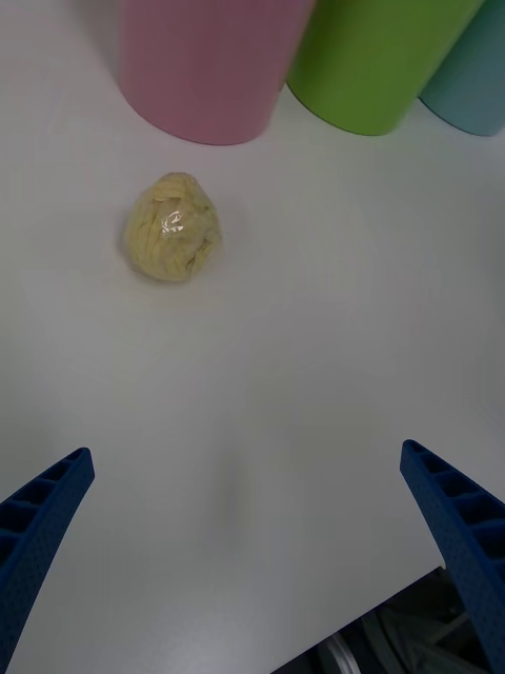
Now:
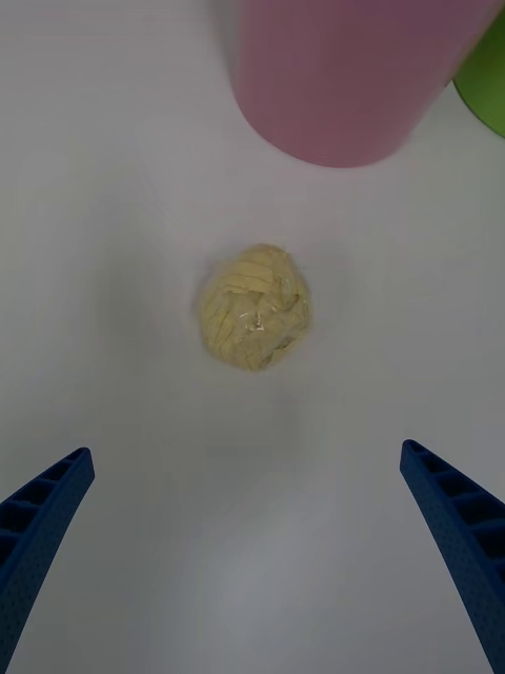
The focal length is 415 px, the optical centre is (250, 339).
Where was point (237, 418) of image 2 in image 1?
[174, 323]
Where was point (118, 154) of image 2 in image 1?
[26, 137]
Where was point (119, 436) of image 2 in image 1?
[69, 348]
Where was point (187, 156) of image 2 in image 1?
[90, 138]
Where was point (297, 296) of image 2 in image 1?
[206, 207]
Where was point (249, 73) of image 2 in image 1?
[134, 69]
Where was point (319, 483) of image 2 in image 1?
[253, 363]
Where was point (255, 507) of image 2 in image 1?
[204, 387]
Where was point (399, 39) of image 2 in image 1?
[244, 26]
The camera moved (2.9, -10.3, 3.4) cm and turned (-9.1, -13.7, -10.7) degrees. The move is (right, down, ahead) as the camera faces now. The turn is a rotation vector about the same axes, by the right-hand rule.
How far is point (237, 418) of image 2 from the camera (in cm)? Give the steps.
In image 1: (174, 323)
Lens distortion: small
Without the rotation = (174, 323) rotated by (9.1, 13.7, 10.7) degrees = (284, 252)
Shift in y = 252 - 418 = -166 px
Pixels from centre = 252 - 339 = -87 px
Depth = (focal length * move down - pixels from centre * move ahead) / shift = (415 * (-10.3) - (-87) * 3.4) / (-166) = (-4274.5 - (-295.8)) / (-166) = -3978.7 / (-166) = 24.0 cm
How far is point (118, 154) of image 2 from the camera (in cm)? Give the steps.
In image 1: (26, 137)
Lens distortion: small
Without the rotation = (26, 137) rotated by (9.1, 13.7, 10.7) degrees = (172, 40)
Shift in y = 40 - 154 = -114 px
Pixels from centre = 40 - 339 = -299 px
Depth = (focal length * move down - pixels from centre * move ahead) / shift = (415 * (-10.3) - (-299) * 3.4) / (-114) = (-4274.5 - (-1016.6)) / (-114) = -3257.9 / (-114) = 28.6 cm
